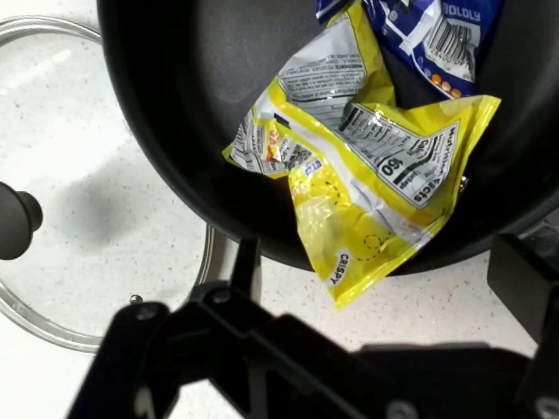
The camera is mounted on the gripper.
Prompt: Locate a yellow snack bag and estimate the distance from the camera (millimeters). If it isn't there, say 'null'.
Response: (352, 160), 195 millimeters

